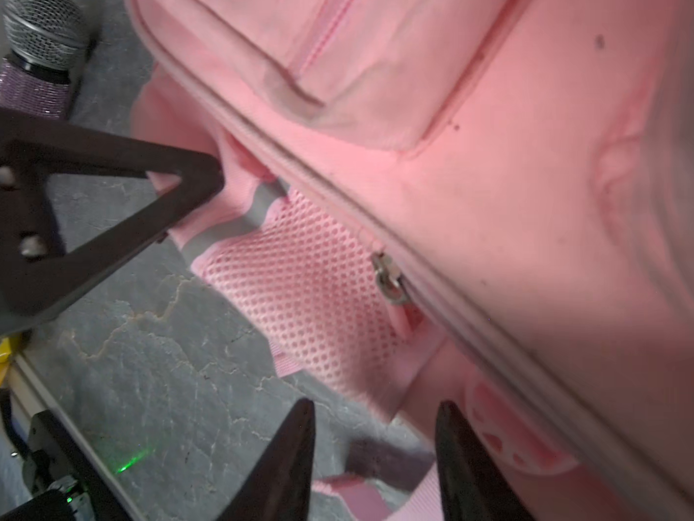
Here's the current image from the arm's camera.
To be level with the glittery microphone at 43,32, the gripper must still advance 21.9cm.
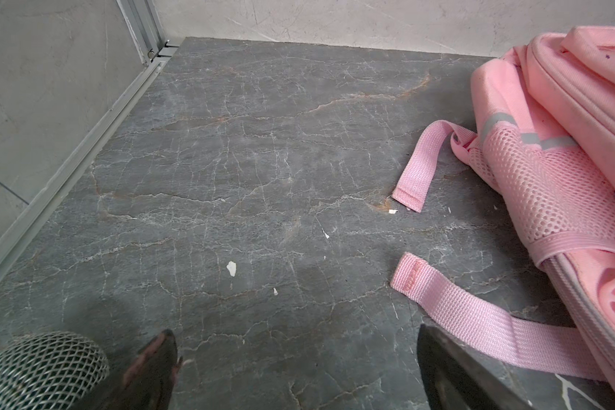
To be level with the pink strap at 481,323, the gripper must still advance 3.1cm.
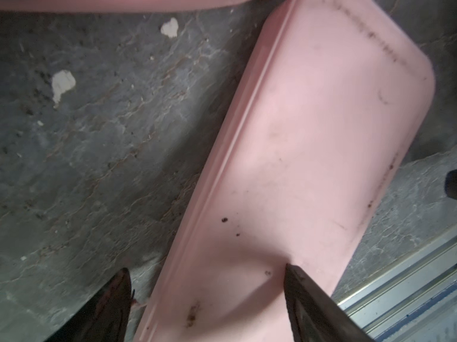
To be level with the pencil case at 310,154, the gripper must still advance 1.4cm.
